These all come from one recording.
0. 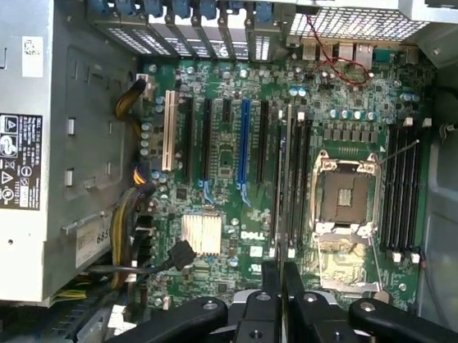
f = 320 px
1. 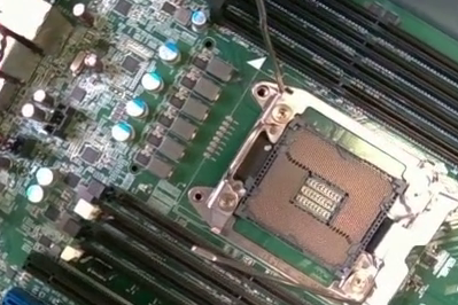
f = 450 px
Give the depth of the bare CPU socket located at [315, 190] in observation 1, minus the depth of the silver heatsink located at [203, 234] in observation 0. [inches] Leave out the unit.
-5.9
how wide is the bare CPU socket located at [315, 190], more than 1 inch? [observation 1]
yes
